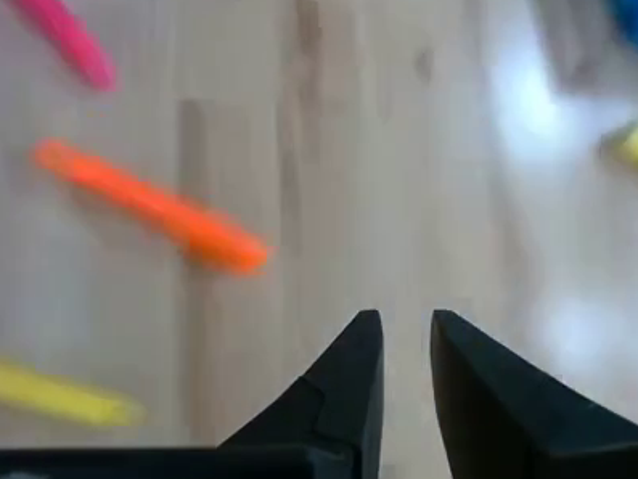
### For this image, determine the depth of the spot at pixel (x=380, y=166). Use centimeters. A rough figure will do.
Roughly 25 centimeters from the viewpoint.

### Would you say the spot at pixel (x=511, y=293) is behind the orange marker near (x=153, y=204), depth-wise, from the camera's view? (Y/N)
Y

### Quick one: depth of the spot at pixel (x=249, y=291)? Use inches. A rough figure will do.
That's 8 inches.

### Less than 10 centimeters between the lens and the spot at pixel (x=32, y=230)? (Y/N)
N

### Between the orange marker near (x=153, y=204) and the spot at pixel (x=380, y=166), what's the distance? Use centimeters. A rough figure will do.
Around 11 centimeters.

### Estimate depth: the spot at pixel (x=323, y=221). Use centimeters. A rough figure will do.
Its depth is about 23 centimeters.

